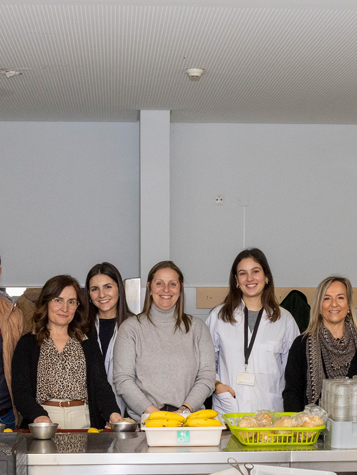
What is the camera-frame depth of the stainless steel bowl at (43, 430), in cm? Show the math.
Opposite edges: (28, 425), (58, 425)
True span parallel to the image plane ~ 11.0 cm
Span in pixels = 58 - 28 = 30 px
Focal length ~ 720 px
Depth = focal length * true span / span in pixels = 720 * 11.0 / 30 = 264.0 cm
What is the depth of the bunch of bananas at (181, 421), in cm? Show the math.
Opposite edges: (143, 423), (221, 422)
True span parallel to the image plane ~ 27.0 cm
Span in pixels = sqrt((221 - 143)**2 + (423 - 422)**2) = 78 px
Depth = focal length * true span / span in pixels = 720 * 27.0 / 78 = 249.2 cm
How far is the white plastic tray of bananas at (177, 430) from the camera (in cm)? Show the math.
Opposite edges: (142, 428), (225, 427)
True span parallel to the image plane ~ 28.4 cm
Span in pixels = sqrt((225 - 142)**2 + (428 - 427)**2) = 83 px
Depth = focal length * true span / span in pixels = 720 * 28.4 / 83 = 246.4 cm
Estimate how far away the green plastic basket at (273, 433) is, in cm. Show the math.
Opposite edges: (223, 421), (325, 427)
True span parallel to the image plane ~ 35.0 cm
Span in pixels = sqrt((325 - 223)**2 + (427 - 421)**2) = 102 px
Depth = focal length * true span / span in pixels = 720 * 35.0 / 102 = 247.1 cm
